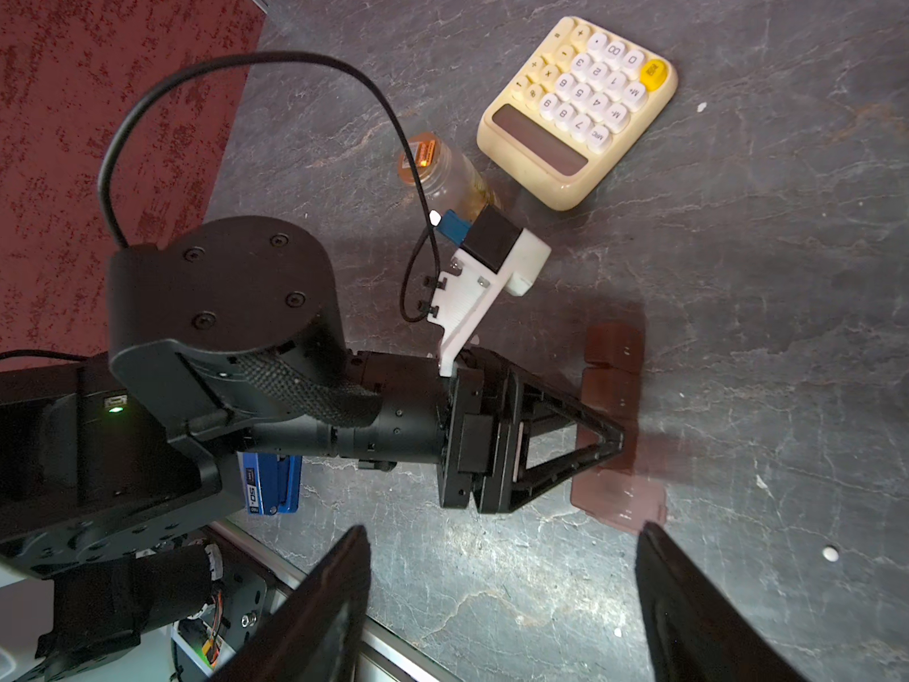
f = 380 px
The three-part move needed to put the fingertips on the calculator at pixel (578,107) is 3 in right, 4 in up and 11 in forward.
The three-part move needed to put the fingertips on the white pill at pixel (829,553) is 7 in right, 4 in down and 3 in forward.
The three-part move needed to put the fingertips on the amber bottle at pixel (448,177) is 1 in left, 2 in up and 9 in forward.
To bring the tool in line with the container strip at pixel (613,354), nudge it right.
Along where the gripper points, the separation between its tips and the container strip at pixel (613,354) is 6 in.
